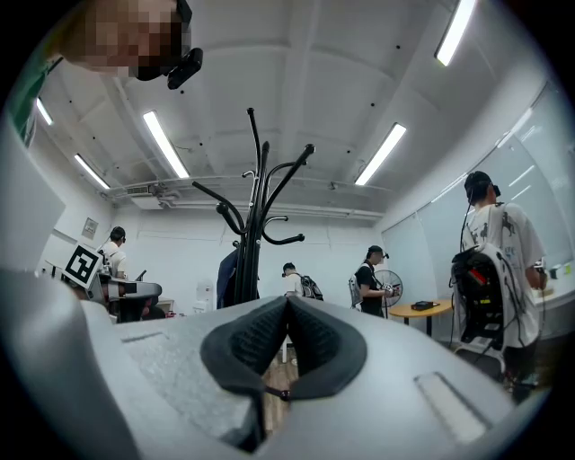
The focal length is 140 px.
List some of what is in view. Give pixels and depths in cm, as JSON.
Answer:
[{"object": "cap", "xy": [228, 278], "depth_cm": 30.8}]

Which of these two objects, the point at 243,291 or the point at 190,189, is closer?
the point at 243,291

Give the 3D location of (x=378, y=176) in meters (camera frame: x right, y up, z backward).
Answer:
(2.261, 1.291, -2.903)

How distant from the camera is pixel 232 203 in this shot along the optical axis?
2.67 m

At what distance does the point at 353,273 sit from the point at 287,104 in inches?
144.46

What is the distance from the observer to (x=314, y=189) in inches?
132.99

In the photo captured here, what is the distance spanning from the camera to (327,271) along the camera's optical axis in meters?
2.88

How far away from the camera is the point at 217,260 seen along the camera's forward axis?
267.9 centimetres

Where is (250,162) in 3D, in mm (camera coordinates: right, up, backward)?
(-882, 1540, -2919)

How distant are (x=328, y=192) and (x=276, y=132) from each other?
1.93 meters

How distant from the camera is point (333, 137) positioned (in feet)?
7.80

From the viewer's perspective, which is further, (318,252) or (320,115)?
(318,252)

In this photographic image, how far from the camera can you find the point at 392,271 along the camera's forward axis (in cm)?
256.4

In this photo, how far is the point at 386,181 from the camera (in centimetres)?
285.2

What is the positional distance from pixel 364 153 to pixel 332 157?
729 mm

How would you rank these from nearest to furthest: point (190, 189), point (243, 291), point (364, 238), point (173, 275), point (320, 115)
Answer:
point (243, 291) → point (320, 115) → point (173, 275) → point (190, 189) → point (364, 238)

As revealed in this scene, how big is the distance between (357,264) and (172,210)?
4.94m

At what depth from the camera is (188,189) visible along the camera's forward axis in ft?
9.34
